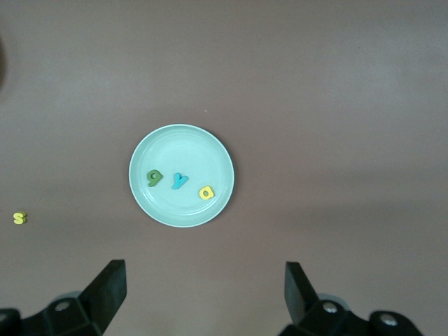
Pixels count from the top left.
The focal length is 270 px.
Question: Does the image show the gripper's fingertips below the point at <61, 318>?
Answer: No.

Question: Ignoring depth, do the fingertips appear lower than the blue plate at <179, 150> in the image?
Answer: Yes.

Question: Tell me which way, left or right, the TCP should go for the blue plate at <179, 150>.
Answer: My answer: left.

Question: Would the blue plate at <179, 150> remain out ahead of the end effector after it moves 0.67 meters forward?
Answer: No

